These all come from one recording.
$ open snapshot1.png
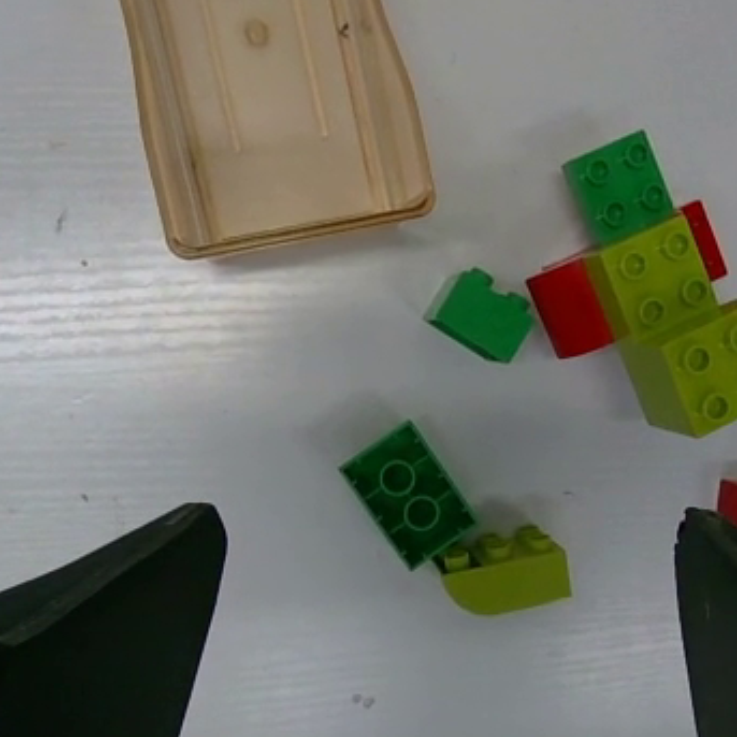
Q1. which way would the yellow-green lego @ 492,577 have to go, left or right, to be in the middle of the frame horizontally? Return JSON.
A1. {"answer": "left"}

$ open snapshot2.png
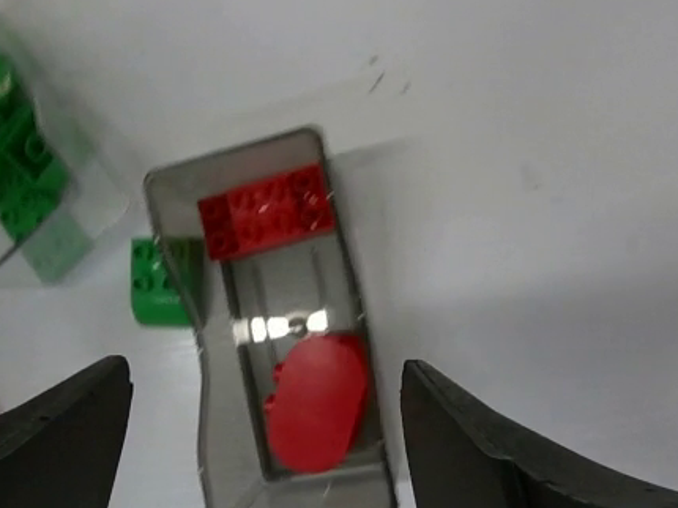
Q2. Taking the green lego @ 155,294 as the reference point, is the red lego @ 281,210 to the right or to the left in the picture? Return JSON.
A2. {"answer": "right"}

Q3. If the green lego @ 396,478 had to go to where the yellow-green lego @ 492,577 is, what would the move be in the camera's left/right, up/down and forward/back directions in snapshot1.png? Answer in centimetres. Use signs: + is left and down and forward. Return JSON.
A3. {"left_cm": -3.5, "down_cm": 3.6, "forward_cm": -0.2}

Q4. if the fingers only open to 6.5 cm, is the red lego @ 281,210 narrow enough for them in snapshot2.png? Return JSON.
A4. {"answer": true}

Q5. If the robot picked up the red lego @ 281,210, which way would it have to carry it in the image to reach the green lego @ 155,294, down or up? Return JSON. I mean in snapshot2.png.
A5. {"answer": "down"}

